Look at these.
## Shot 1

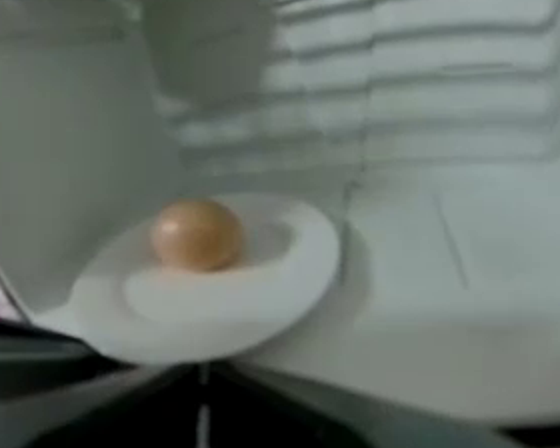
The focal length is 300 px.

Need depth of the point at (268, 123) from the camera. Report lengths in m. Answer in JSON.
{"result_m": 0.260}
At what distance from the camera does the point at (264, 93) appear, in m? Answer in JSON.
{"result_m": 0.248}
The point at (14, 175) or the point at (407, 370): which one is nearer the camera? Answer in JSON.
{"result": "point at (407, 370)"}
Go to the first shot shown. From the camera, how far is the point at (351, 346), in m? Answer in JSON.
{"result_m": 0.119}
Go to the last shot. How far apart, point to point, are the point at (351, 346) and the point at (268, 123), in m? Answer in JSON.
{"result_m": 0.201}
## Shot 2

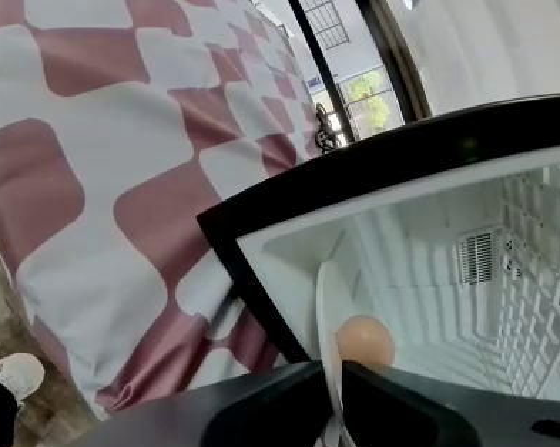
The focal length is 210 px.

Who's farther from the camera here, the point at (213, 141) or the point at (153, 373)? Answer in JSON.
{"result": "point at (213, 141)"}
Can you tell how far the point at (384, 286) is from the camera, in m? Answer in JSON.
{"result_m": 0.311}
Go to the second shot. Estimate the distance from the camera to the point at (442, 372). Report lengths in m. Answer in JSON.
{"result_m": 0.239}
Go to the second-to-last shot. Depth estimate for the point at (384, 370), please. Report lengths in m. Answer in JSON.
{"result_m": 0.109}
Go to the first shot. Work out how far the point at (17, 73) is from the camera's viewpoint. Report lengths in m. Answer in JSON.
{"result_m": 0.128}
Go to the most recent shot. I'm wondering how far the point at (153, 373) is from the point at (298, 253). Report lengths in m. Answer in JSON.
{"result_m": 0.113}
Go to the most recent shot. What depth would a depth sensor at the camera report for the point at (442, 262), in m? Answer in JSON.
{"result_m": 0.257}
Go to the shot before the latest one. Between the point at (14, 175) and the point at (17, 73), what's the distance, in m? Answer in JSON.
{"result_m": 0.067}
